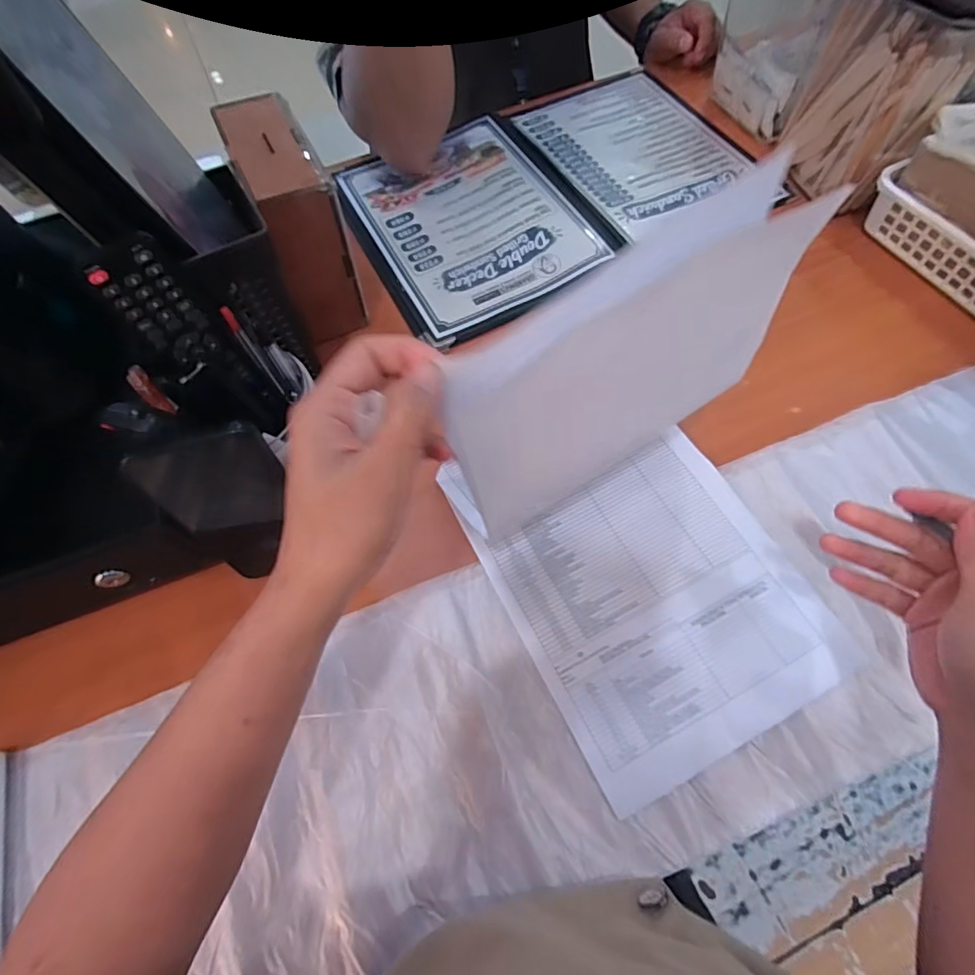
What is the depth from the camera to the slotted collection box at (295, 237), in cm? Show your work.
Edge pixels: (245, 98), (351, 335)
Physical size parallel to the image plane ≈ 24.5 cm
Size in pixels = √((351 − 245)² + (335 − 98)²) = 260 px
Focal length ≈ 520 px
Distance from the camera = focal length × physical size ÷ size in pixels = 520 × 24.5 ÷ 260 = 49.0 cm
